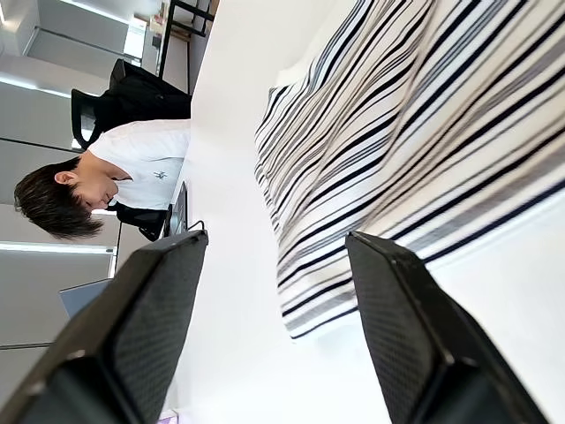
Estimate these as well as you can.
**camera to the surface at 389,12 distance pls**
~0.180 metres

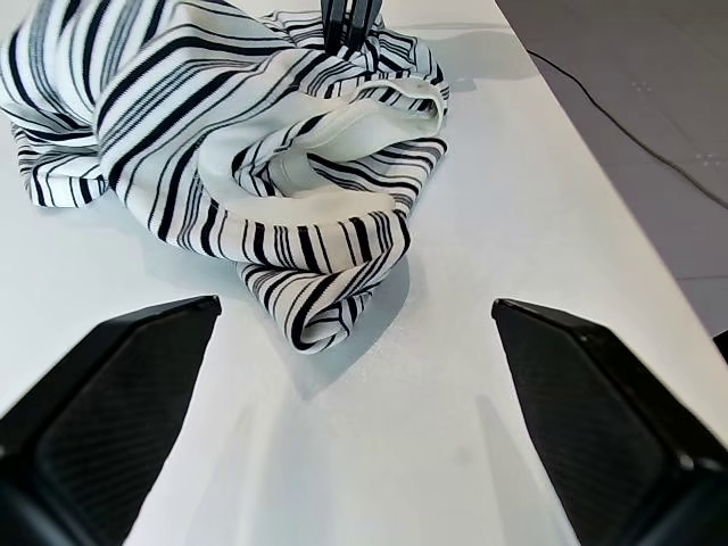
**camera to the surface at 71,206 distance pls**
~0.196 metres

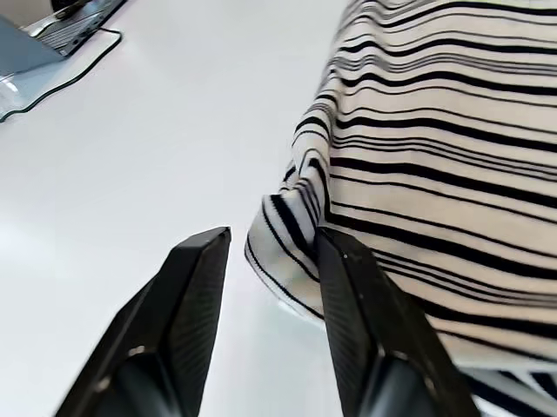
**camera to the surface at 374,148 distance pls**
~0.133 metres

